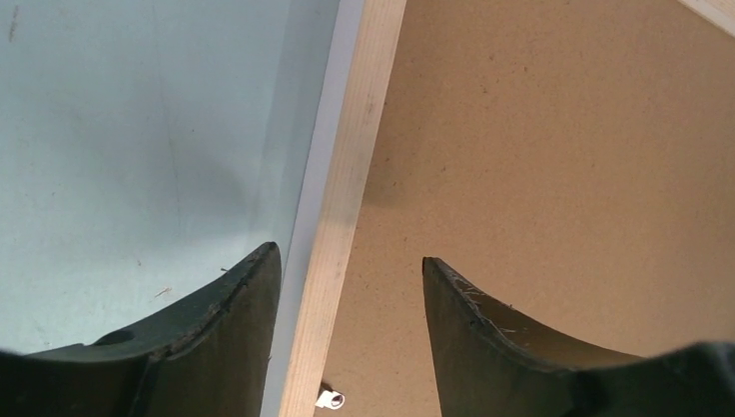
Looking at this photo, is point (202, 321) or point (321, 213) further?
point (321, 213)

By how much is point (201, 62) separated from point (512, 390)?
0.12 m

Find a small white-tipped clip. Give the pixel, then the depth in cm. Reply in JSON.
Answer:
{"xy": [332, 400], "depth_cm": 18.2}

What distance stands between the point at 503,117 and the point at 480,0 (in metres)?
0.05

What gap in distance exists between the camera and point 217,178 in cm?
14.4

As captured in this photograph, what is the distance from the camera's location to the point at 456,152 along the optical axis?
18.1 cm

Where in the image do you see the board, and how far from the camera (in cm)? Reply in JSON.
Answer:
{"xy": [547, 155], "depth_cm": 20.5}

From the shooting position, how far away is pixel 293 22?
0.466 ft

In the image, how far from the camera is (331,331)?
17.0 cm

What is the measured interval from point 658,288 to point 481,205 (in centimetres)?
17.2

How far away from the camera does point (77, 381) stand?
0.04m

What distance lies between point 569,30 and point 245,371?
0.19 metres

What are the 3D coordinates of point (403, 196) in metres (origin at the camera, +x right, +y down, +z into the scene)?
(0.014, -0.005, 0.174)

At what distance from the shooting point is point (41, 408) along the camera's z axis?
42 mm

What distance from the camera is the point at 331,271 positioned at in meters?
0.16

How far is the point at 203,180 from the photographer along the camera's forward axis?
0.465 ft

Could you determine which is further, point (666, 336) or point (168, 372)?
point (666, 336)

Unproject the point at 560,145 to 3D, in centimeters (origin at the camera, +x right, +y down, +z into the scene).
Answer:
(9.2, -3.0, 20.7)

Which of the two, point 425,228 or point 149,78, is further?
point 425,228
